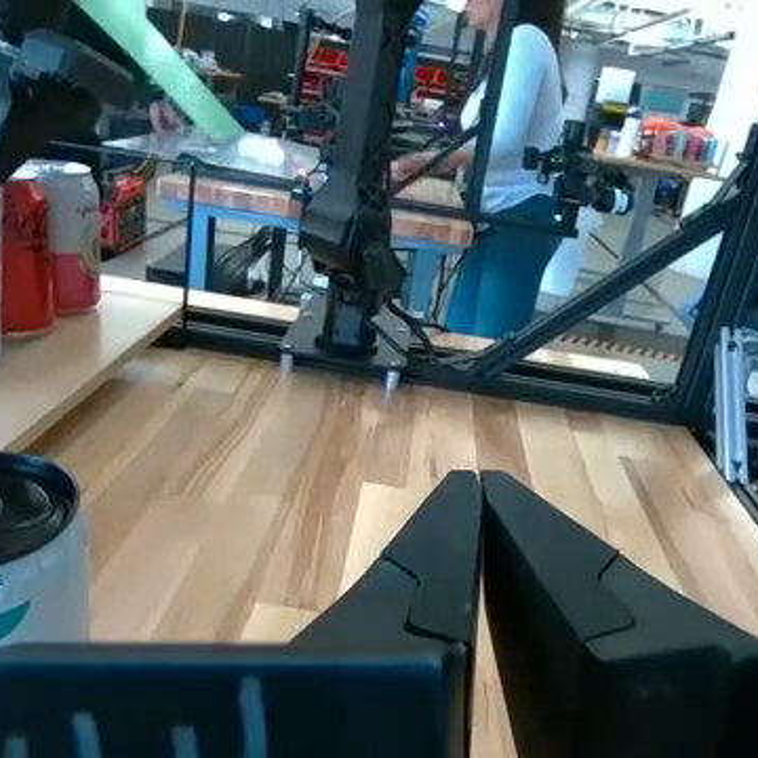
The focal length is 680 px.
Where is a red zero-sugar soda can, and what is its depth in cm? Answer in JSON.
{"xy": [66, 177], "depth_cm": 55.4}
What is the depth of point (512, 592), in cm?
8.1
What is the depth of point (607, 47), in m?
4.048
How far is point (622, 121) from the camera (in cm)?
376.4
